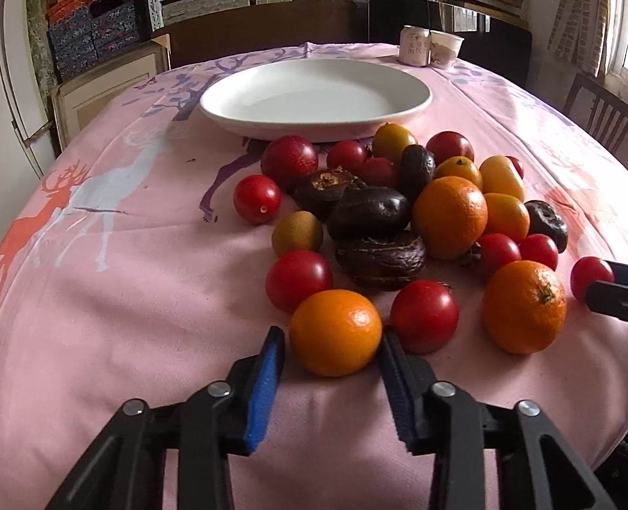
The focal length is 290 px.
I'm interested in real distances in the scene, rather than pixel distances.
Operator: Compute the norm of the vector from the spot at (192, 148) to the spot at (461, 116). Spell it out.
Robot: Thirty-two centimetres.
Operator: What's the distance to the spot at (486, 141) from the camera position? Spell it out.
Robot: Twenty-seven centimetres.
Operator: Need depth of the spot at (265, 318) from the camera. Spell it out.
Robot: Fourteen centimetres.
